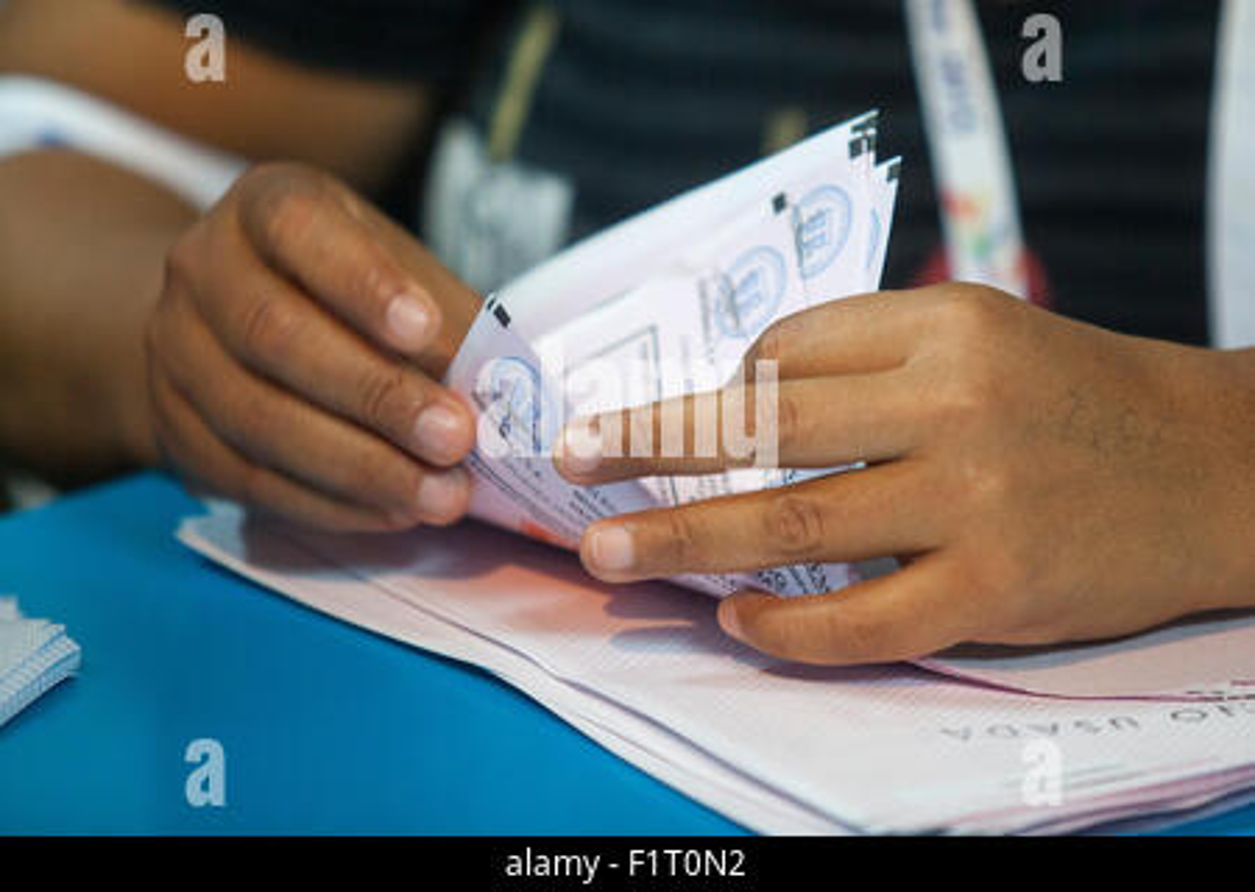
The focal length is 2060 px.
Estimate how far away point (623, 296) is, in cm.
49.6
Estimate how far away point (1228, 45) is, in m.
0.634
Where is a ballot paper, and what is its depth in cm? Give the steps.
Pixel: (667, 335)
Edges: (472, 508), (874, 151)
Span in pixels = sqrt((874 - 472)^2 + (508 - 151)^2) = 538 px
Actual span ≈ 12.5 cm
Distance from the camera = focal length * actual span / span in pixels = 2060 * 12.5 / 538 = 47.9 cm
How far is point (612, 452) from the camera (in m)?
0.442
